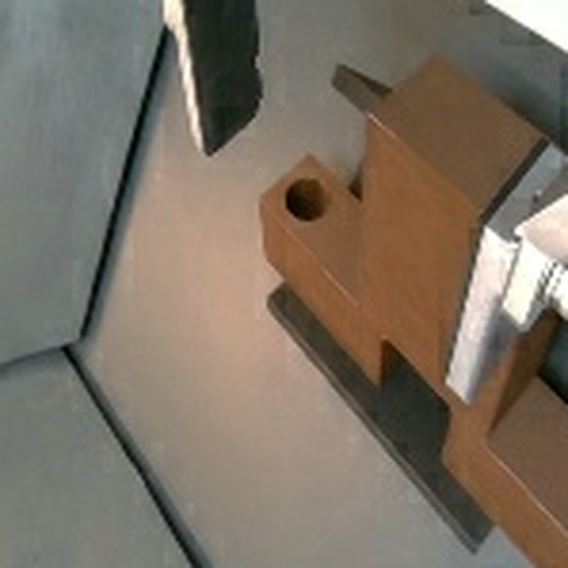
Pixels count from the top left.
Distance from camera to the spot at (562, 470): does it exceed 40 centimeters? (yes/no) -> No
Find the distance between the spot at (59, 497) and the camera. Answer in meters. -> Its depth is about 0.382 meters.
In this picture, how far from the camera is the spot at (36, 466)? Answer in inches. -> It's about 15.5 inches away.
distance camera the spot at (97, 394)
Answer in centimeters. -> The camera is 41.8 centimeters from the spot at (97, 394).
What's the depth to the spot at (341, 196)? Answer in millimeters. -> Depth: 255 millimeters.
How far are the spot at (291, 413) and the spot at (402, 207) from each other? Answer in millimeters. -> roughly 152 millimeters
